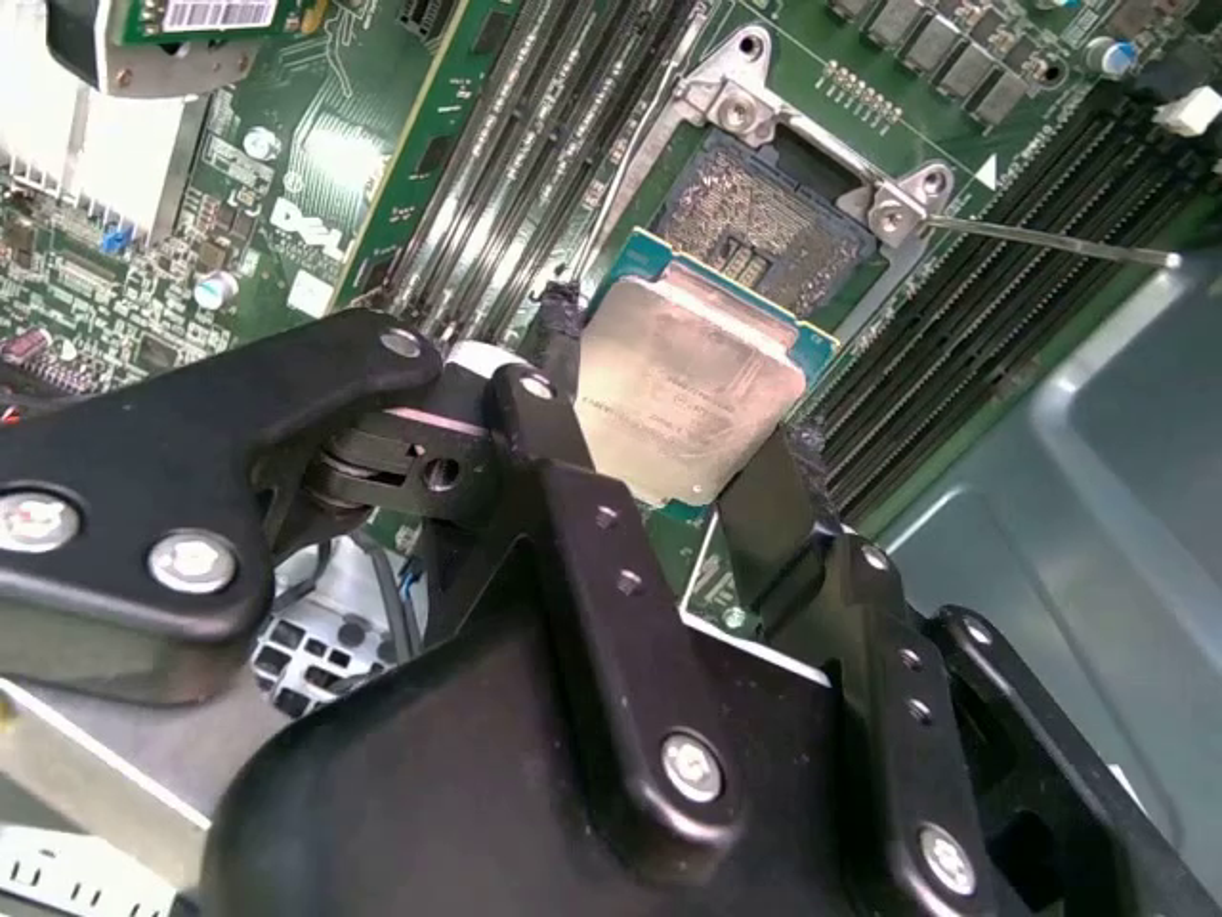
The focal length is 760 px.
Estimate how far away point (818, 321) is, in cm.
20.6
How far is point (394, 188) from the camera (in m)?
0.169
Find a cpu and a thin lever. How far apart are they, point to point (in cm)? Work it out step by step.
Cpu: at (692, 383), depth ~ 14.2 cm
Thin lever: at (1070, 247), depth ~ 14.1 cm
Offset across the image ~ 7.5 cm
Depth offset = 14.2 - 14.1 = 0.1 cm
Distance = sqrt(offset across the image**2 + depth offset**2) = sqrt(7.5**2 + 0.1**2) = 7.5 cm
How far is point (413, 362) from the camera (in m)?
0.103
